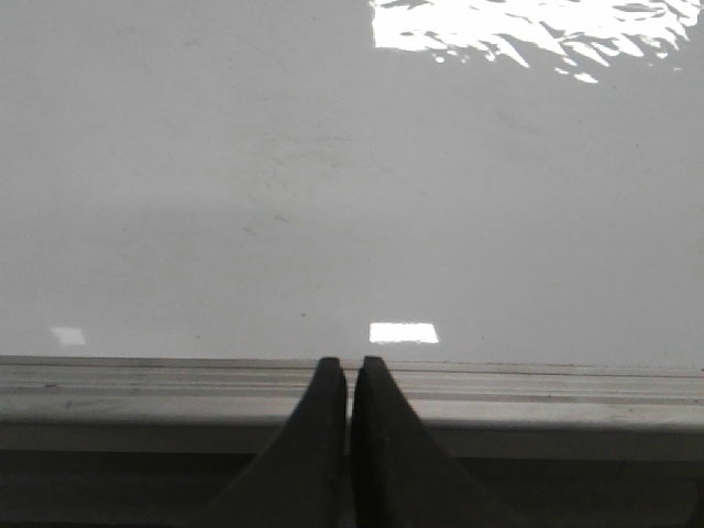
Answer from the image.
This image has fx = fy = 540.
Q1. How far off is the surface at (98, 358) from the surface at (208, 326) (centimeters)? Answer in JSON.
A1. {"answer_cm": 4}

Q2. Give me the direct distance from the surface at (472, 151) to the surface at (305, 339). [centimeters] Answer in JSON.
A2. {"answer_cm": 9}

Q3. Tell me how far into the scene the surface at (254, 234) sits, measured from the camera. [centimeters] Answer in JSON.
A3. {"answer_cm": 19}

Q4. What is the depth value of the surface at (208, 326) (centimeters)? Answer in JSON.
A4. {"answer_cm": 18}

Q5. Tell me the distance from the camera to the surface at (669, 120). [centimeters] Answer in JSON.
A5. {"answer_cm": 19}

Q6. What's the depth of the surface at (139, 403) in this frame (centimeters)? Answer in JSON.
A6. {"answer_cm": 18}

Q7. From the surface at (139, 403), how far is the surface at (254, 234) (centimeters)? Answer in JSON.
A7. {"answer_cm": 7}

